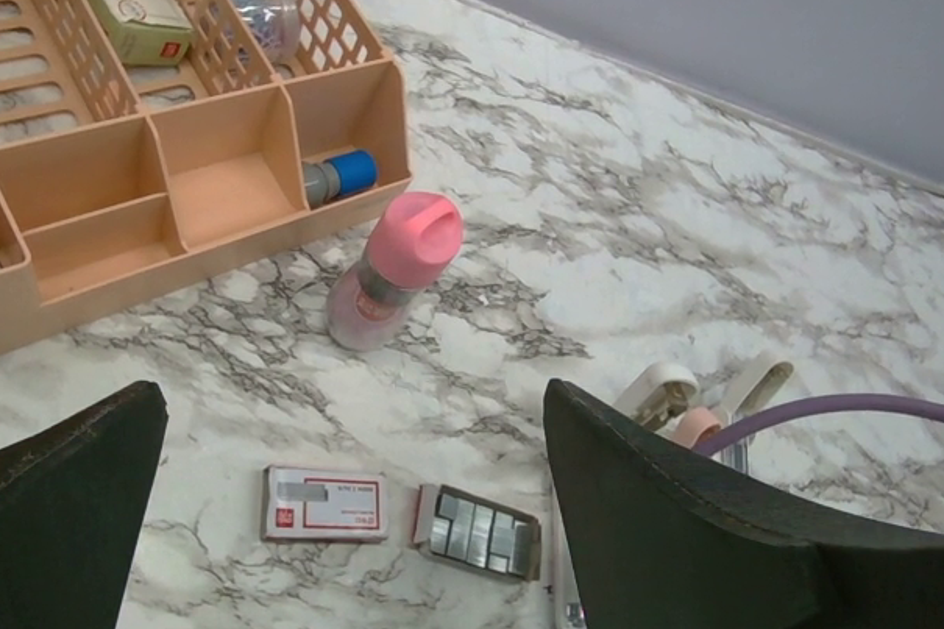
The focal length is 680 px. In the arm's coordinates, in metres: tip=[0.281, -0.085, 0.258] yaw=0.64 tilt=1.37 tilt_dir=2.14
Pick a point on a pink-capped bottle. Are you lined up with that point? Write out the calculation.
Pink-capped bottle: at (414, 242)
Where the gripper would land if lowered straight down: (211, 556)
Error right in the picture: about 0.065 m
Error up in the picture: about 0.127 m
Picture right, in the arm's axes = (cos(yaw), sin(yaw)) = (cos(0.64), sin(0.64)) = (0.802, 0.597)
Picture up, in the arm's axes = (-sin(yaw), cos(yaw)) = (-0.597, 0.802)
Move = error right * picture right + error up * picture up = 0.065 * (0.802, 0.597) + 0.127 * (-0.597, 0.802) = (-0.024, 0.141) m
New position = tip + move = (0.281, -0.085) + (-0.024, 0.141) = (0.257, 0.056) m
Length of the move = sqrt((-0.024)^2 + 0.141^2) = 0.143 m
Lined up (within 0.02 m)? 0.143 >= 0.02, so no
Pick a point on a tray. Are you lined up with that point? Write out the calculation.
Tray: at (13, 170)
Where the gripper would land if lowered straight down: (211, 556)
Error right in the picture: about -0.123 m
Error up in the picture: about 0.164 m
Picture right, in the arm's axes = (cos(yaw), sin(yaw)) = (cos(0.64), sin(0.64)) = (0.802, 0.597)
Picture up, in the arm's axes = (-sin(yaw), cos(yaw)) = (-0.597, 0.802)
Move = error right * picture right + error up * picture up = -0.123 * (0.802, 0.597) + 0.164 * (-0.597, 0.802) = (-0.197, 0.058) m
New position = tip + move = (0.281, -0.085) + (-0.197, 0.058) = (0.084, -0.027) m
Length of the move = sqrt((-0.197)^2 + 0.058^2) = 0.205 m
Lined up (within 0.02 m)? 0.205 >= 0.02, so no
